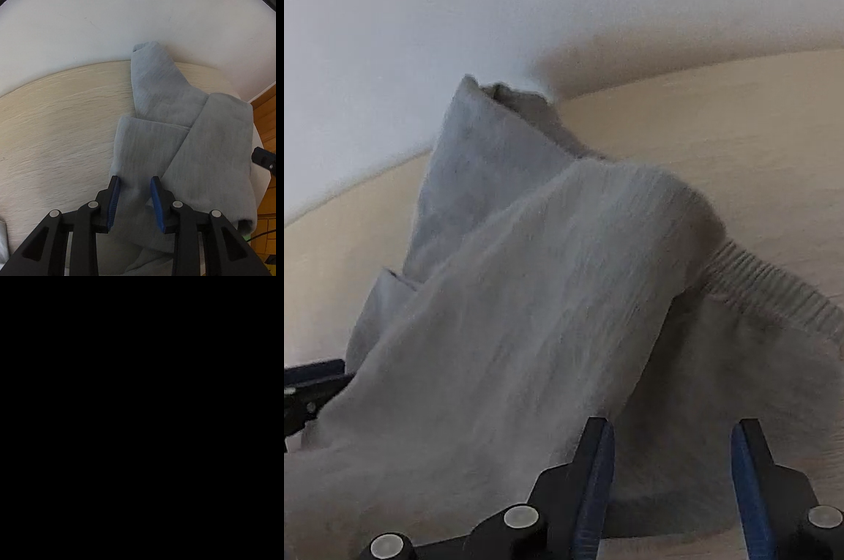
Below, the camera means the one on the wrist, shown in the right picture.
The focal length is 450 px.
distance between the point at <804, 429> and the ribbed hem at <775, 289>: 55 mm
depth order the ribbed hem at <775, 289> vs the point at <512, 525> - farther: The ribbed hem at <775, 289>
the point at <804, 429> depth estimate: 142 mm
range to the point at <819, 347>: 149 mm
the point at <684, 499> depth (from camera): 146 mm
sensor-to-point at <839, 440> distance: 140 mm
